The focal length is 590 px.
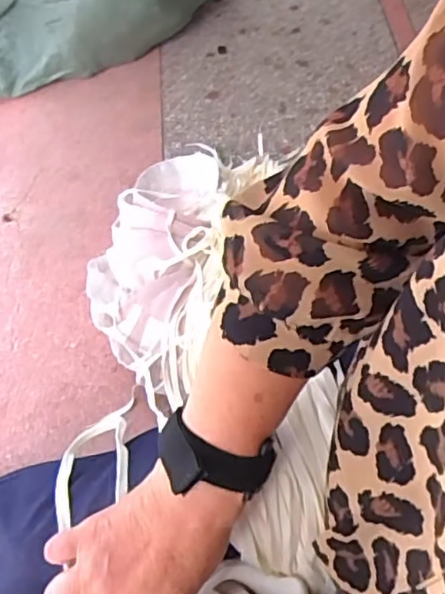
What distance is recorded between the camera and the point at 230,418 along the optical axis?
1.019 feet

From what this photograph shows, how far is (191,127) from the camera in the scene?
1.18 m

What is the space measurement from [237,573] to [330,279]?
0.829ft

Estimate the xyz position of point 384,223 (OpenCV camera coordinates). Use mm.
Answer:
(75, -34, 266)

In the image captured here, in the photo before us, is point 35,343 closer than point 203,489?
No

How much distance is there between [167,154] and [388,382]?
0.95 m

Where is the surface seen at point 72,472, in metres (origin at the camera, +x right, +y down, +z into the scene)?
(-0.114, 0.132, 0.464)

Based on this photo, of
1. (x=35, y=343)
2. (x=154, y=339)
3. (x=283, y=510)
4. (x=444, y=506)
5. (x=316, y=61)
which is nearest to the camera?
(x=444, y=506)

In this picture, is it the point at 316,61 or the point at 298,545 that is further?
the point at 316,61

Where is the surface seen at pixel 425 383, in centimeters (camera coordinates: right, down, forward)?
(9.2, 3.9, 26.8)

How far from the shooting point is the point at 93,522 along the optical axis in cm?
36.0

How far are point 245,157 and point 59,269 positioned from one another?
1.354 feet

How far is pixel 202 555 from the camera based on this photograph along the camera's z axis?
339mm

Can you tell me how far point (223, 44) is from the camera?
131.6 cm

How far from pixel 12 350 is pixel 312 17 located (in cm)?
103.6

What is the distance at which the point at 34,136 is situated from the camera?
1174 millimetres

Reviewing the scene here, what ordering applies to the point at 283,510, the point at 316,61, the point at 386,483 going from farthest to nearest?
the point at 316,61 → the point at 283,510 → the point at 386,483

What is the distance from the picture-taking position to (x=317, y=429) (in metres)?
0.41

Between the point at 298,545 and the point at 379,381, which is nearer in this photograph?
the point at 379,381

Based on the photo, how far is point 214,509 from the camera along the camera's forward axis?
32.8 cm

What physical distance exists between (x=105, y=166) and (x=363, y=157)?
3.123ft

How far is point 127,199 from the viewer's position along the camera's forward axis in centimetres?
93.8

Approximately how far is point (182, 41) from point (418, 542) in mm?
1241
